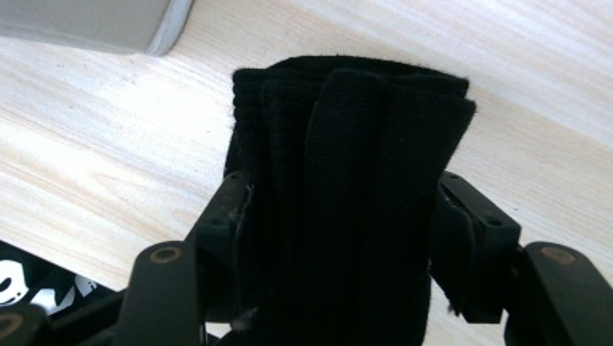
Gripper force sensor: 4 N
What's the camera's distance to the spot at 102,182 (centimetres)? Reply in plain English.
Approximately 20.2 centimetres.
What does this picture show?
It shows a robot gripper's dark jaws around a folded piece of black knit fabric above a light wood-look surface.
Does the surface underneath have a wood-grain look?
Yes, it has a pale wood-grain pattern.
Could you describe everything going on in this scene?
A black gripper has its two jaws on either side of a folded black knit item, which rests over a pale surface with a wood-grain pattern. A greyish object with a rounded corner pokes in at the top left. At the lower left there is something black with white shapes on it.
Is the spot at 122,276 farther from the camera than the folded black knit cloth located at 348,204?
yes
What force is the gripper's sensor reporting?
The gripper force sensor reports 4 N.
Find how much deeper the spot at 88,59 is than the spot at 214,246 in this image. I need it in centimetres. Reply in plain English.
11.5 centimetres, approximately.
